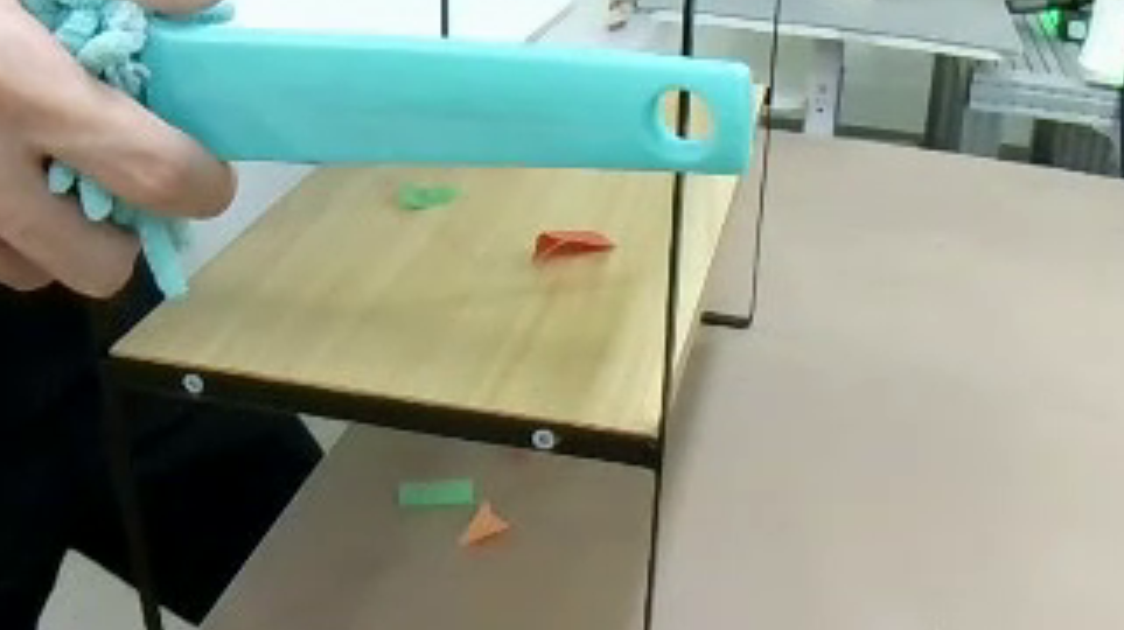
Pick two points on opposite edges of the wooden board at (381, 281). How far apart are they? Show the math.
True span ≈ 18.2 cm
Endpoints: (209, 266), (662, 307)
Span in the image = √((662 - 209)² + (307 - 266)²) = 455 px
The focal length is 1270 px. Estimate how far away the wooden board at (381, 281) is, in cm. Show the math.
Depth = focal length · true span / span in the image = 1270 · 18.2 / 455 = 50.8 cm
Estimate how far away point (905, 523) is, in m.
0.622
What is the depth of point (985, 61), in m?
1.927
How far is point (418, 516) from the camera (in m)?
0.634
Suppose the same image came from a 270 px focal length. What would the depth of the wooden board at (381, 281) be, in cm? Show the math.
Depth = focal length · true span / span in the image = 270 · 18.2 / 455 = 10.8 cm
